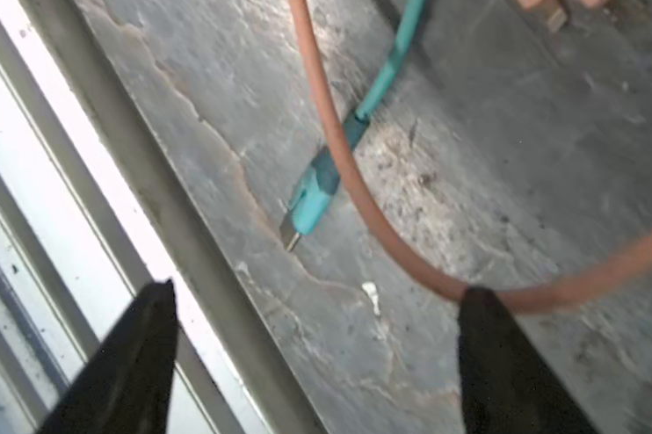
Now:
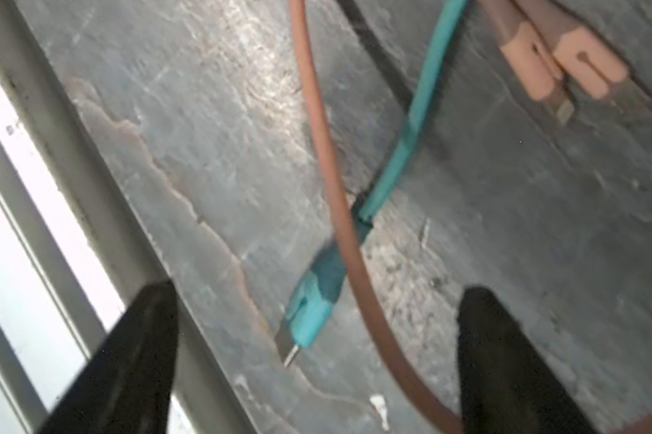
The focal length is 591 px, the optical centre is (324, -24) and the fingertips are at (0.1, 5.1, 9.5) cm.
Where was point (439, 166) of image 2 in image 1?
[429, 70]
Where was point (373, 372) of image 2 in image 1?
[364, 261]
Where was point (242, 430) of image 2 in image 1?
[244, 311]
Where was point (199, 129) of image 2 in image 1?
[198, 33]
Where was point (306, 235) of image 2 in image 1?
[301, 133]
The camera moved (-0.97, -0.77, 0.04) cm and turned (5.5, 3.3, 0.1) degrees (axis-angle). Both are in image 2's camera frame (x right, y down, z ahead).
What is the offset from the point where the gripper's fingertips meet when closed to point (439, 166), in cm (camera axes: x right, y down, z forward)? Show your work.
Match in image 1: (429, 70)
Lens distortion: small
With the camera's turn undone = (429, 70) rotated by (-5.5, -3.3, -0.1) degrees = (396, 128)
Shift in x = 396 − 439 = -43 px
Pixels from centre = 396 − 324 = 72 px
Depth = (focal length × move right − pixels from centre × move ahead) ÷ shift = (591 × (-0.97) − 72 × 0.04) ÷ (-43) = (-573.27 − 2.88) ÷ (-43) = -576.15 ÷ (-43) = 13.4 cm
Right of the camera ≈ 2.6 cm
Down from the camera ≈ 4.0 cm
From the fingertips = (right, down, depth) − fingertips = (2.6, 4.0, 13.4) − (0.1, 5.1, 9.5) = (2.5, -1.1, 3.9) cm
Would the fingertips close on that exact spot? no
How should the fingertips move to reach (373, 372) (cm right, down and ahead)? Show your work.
Match in image 1: (364, 261)
Lens distortion: small
With the camera's turn undone = (364, 261) rotated by (-5.5, -3.3, -0.1) degrees = (332, 334)
Shift in x = 332 − 373 = -41 px
Pixels from centre = 332 − 324 = 8 px
Depth = (focal length × move right − pixels from centre × move ahead) ÷ shift = (591 × (-0.97) − 8 × 0.04) ÷ (-41) = (-573.27 − 0.32) ÷ (-41) = -573.59 ÷ (-41) = 14.0 cm
Right of the camera ≈ 1.2 cm
Down from the camera ≈ 8.7 cm
From the fingertips = (right, down, depth) − fingertips = (1.2, 8.7, 14.0) − (0.1, 5.1, 9.5) = (1.1, 3.6, 4.5) cm
Would the fingertips close on that exact spot? no
